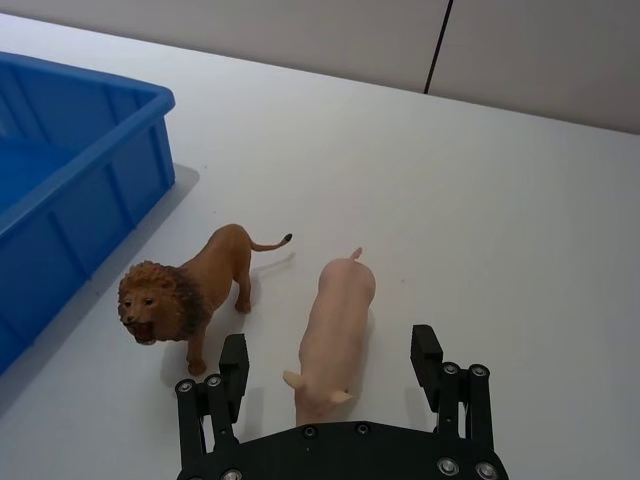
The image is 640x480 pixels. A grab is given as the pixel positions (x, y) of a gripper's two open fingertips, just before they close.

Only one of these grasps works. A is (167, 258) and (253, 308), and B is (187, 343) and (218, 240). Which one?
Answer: A

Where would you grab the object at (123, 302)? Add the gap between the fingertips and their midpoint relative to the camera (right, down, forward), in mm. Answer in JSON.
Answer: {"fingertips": [[157, 259], [257, 316]], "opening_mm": 63, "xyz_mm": [-56, 22, 193]}

